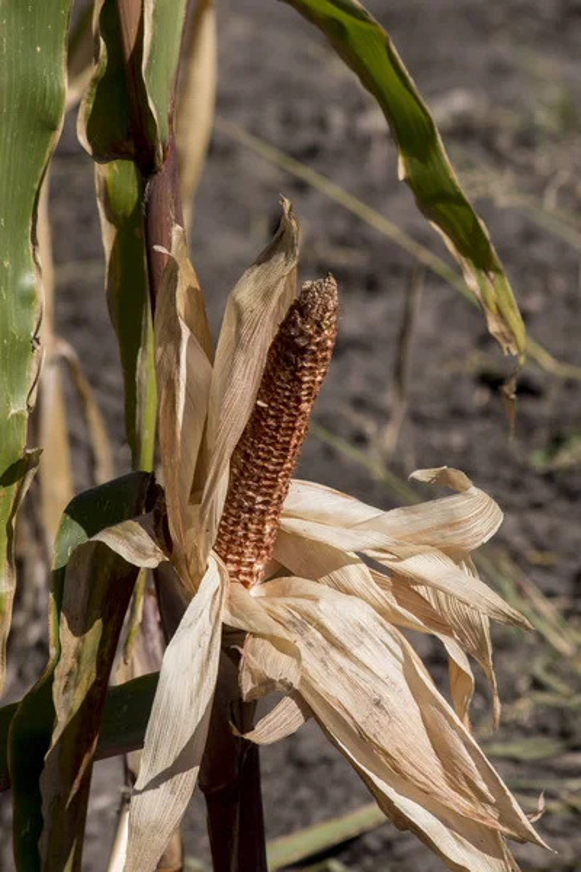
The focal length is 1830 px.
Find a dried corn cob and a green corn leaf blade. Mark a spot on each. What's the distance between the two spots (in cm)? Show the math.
Dried corn cob: at (276, 430), depth ≈ 93.2 cm
Green corn leaf blade: at (131, 300), depth ≈ 100.8 cm
Gap across the image ≈ 10.8 cm
Depth gap = 100.8 - 93.2 = 7.6 cm
Total distance = √(gap across the image² + depth gap²) = √(10.8² + 7.6²) = 13.2 cm
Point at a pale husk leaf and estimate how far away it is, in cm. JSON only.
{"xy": [180, 396], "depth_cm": 91.5}
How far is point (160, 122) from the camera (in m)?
0.903
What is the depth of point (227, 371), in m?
0.916
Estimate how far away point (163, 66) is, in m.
0.908
